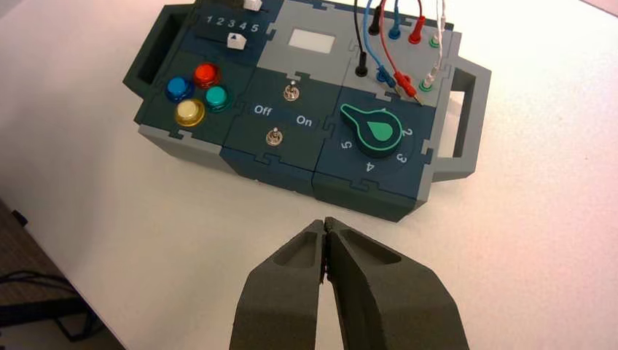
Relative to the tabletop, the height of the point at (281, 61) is 86 mm.
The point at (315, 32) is 85 mm above the tabletop.
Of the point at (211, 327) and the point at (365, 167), the point at (365, 167) is higher.
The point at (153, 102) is 87 mm above the tabletop.
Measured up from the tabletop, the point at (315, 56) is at 85 mm.
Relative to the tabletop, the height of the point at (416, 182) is 85 mm.
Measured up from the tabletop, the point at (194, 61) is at 87 mm.
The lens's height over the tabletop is 373 mm.
